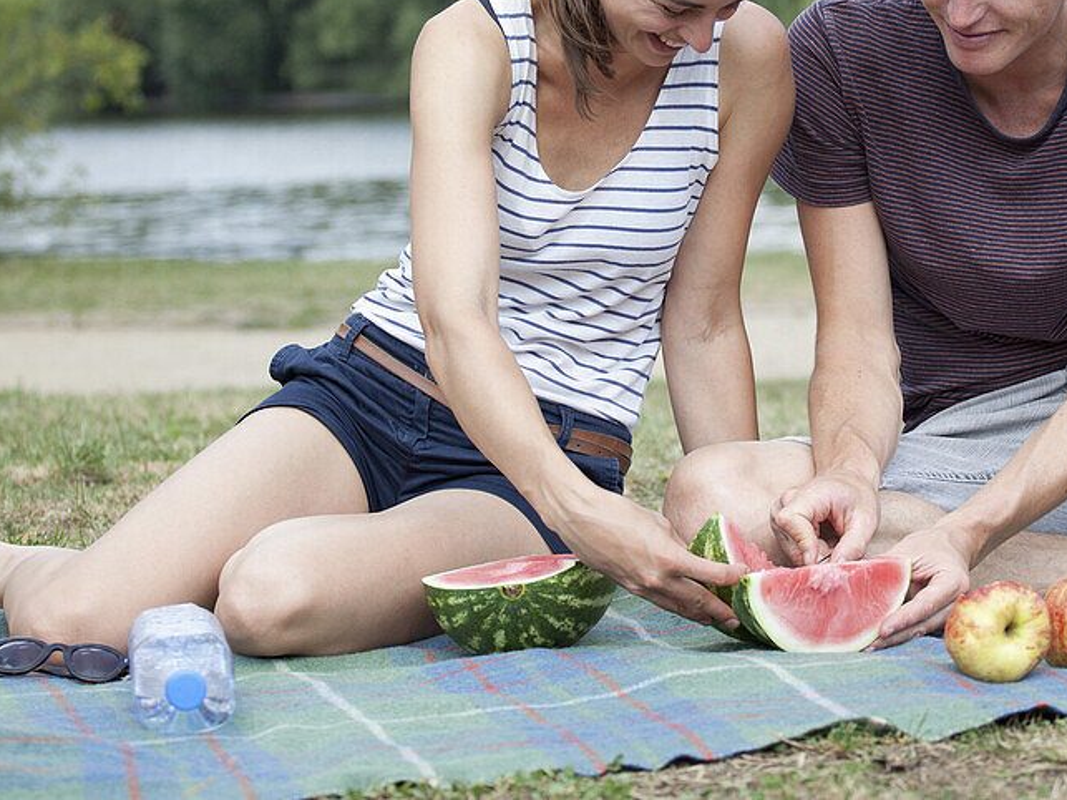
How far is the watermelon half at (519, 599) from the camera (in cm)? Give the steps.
Opposite edges: (429, 604), (616, 588)
Real size ≈ 37.0 cm
Size in the image = sqrt((616 - 429)^2 + (604 - 588)^2) = 188 px
Focal length ≈ 1660 px
Depth = focal length * real size / size in the image = 1660 * 37.0 / 188 = 326.7 cm
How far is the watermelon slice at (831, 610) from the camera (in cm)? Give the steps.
Opposite edges: (730, 602), (908, 584)
Real size ≈ 34.2 cm
Size in the image = sqrt((908 - 730)^2 + (602 - 584)^2) = 179 px
Depth = focal length * real size / size in the image = 1660 * 34.2 / 179 = 317.2 cm
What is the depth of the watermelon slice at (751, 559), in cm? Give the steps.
Opposite edges: (718, 512), (762, 646)
Real size ≈ 27.8 cm
Size in the image = sqrt((762 - 718)^2 + (646 - 512)^2) = 141 px
Depth = focal length * real size / size in the image = 1660 * 27.8 / 141 = 327.3 cm
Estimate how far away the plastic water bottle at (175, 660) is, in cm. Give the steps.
Opposite edges: (179, 603), (179, 732)
Real size ≈ 21.9 cm
Size in the image = 732 - 603 = 129 px
Depth = focal length * real size / size in the image = 1660 * 21.9 / 129 = 281.8 cm
